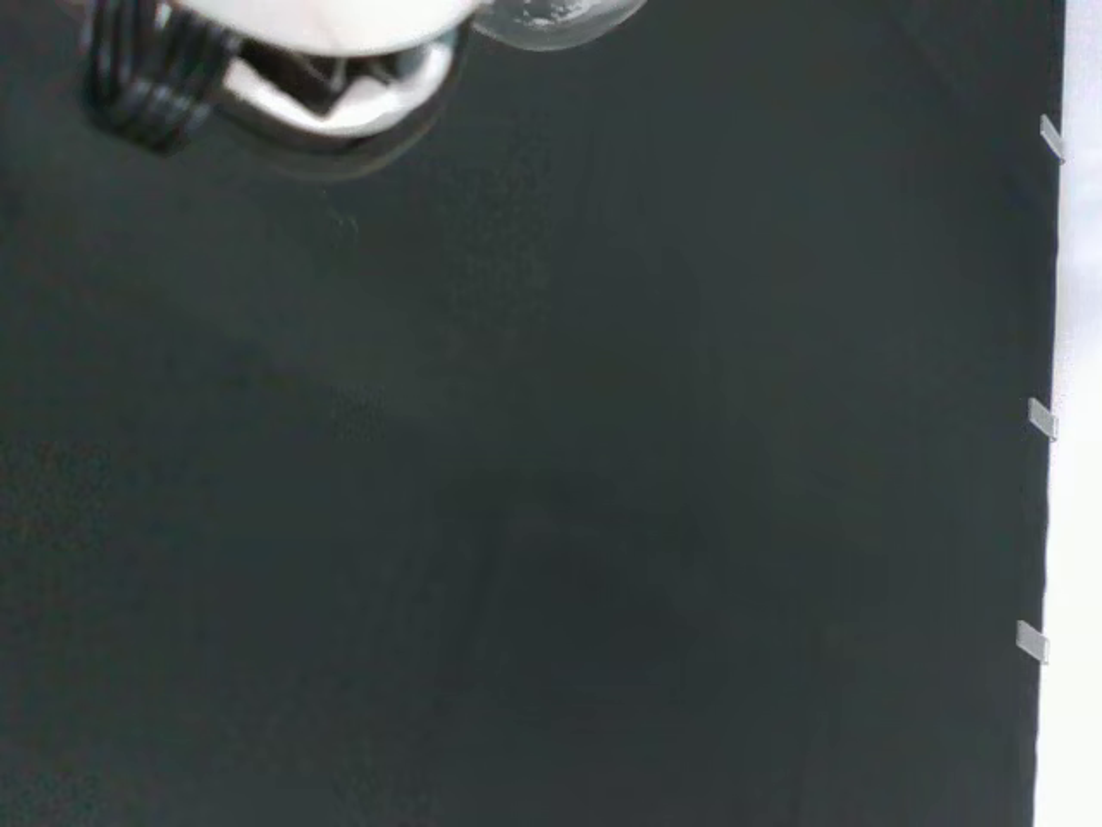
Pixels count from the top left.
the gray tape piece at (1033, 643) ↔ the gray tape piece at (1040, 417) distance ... 0.17 meters
